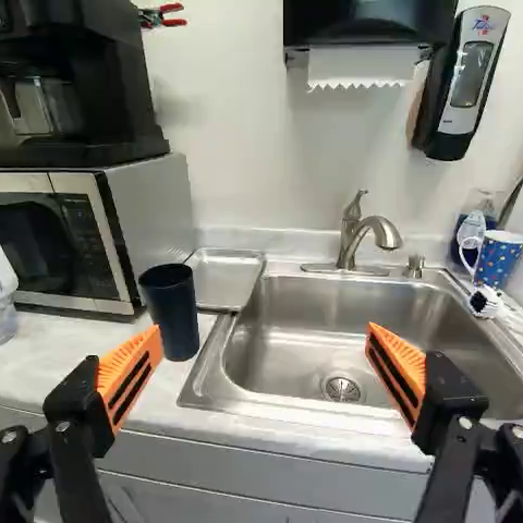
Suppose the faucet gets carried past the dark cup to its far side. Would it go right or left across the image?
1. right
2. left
2
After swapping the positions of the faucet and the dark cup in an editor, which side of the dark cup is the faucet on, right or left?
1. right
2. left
2
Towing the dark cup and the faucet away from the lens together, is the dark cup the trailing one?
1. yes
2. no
1
